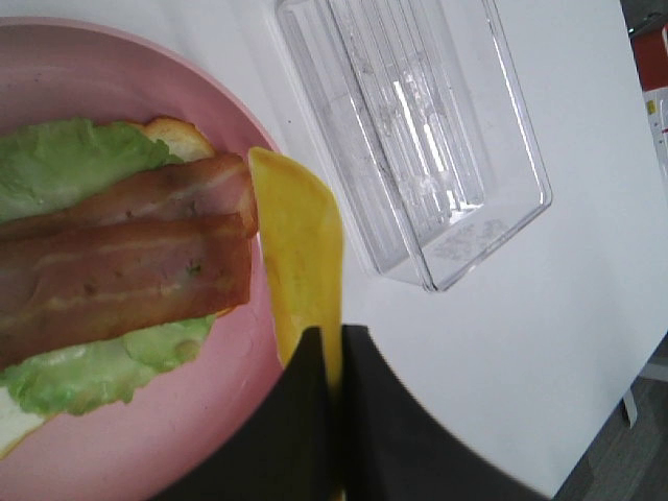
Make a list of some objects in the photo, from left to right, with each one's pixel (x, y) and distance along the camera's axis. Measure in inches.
green lettuce leaf: [46, 167], 7.8 in
pink plate: [50, 68], 8.7 in
bacon strip: [65, 289], 7.8 in
bread slice: [182, 138], 9.2 in
bacon strip: [222, 184], 9.3 in
clear plastic container: [418, 105], 14.0 in

